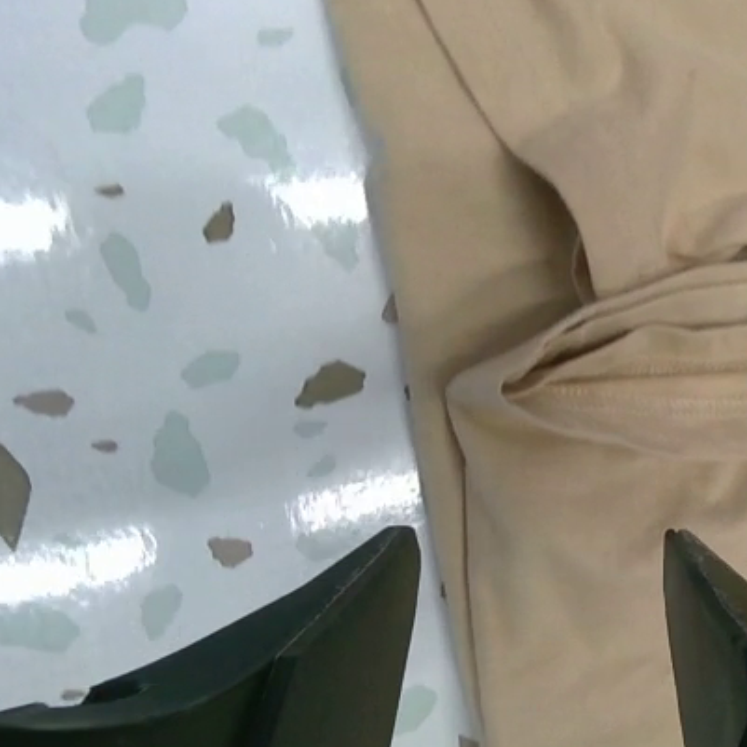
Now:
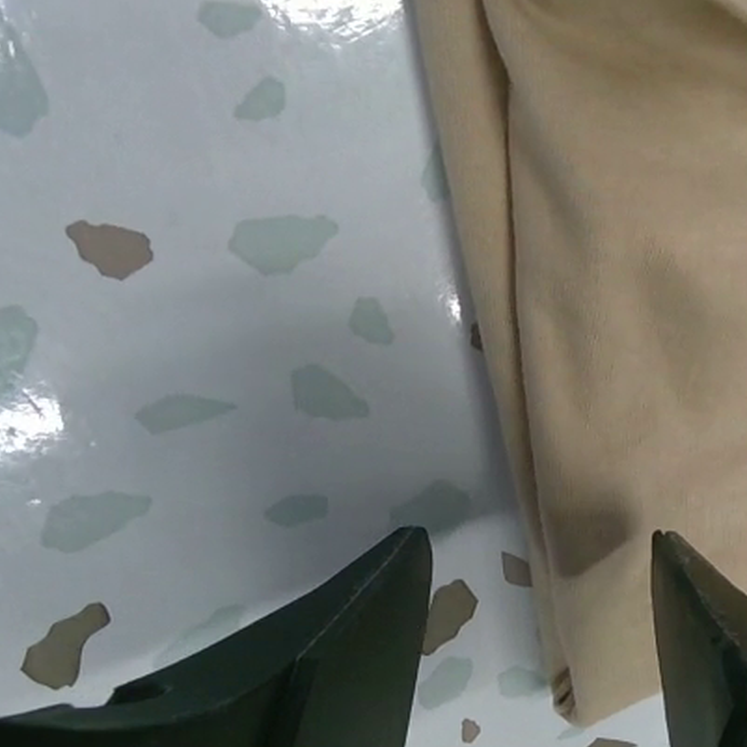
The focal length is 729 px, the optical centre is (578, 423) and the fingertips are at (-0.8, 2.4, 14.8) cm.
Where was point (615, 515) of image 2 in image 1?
[536, 711]
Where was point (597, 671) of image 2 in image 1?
out of view
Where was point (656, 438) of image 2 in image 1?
[562, 659]
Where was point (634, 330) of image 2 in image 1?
[543, 594]
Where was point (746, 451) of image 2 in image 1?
[629, 667]
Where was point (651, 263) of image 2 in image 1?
[550, 556]
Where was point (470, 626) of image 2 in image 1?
out of view
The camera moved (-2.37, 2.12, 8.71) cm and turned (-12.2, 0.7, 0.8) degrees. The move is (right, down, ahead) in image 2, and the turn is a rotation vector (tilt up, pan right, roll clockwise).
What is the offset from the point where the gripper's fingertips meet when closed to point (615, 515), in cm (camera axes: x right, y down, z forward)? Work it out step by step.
Match in image 1: (536, 711)
Lens distortion: small
Corrected for the turn = (536, 711) rotated by (12.2, -0.7, -0.8) degrees = (532, 544)
Parallax in x = 532 - 615 = -83 px
Pixels from centre = 532 - 578 = -46 px
Depth = (focal length * move right - pixels from centre * move ahead) / parallax = (729 * (-2.37) - (-46) * 8.71) / (-83) = (-1727.73 - (-400.66)) / (-83) = -1327.07 / (-83) = 16.0 cm
Right of the camera = (x - centre x) * depth / focal length = (615 - 578) * 16.0 / 729 = 0.8 cm
Down from the camera = (y - centre y) * depth / focal length = (515 - 423) * 16.0 / 729 = 2.0 cm
From the fingertips = (right, down, depth) - fingertips = (0.8, 2.0, 16.0) - (-0.8, 2.4, 14.8) = (1.6, -0.4, 1.2) cm
Would closing now pinch that exact spot? maybe
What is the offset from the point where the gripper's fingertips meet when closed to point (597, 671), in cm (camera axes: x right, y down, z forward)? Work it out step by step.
Match in image 1: out of view, so can't triangulate
Depth by eye ~ 16.5 cm
Right of the camera = (x - centre x) * depth / focal length = (597 - 578) * 16.5 / 729 = 0.4 cm
Down from the camera = (y - centre y) * depth / focal length = (671 - 423) * 16.5 / 729 = 5.6 cm
From the fingertips = (right, down, depth) - fingertips = (0.4, 5.6, 16.5) - (-0.8, 2.4, 14.8) = (1.2, 3.2, 1.7) cm
Would closing now pinch that exact spot? no
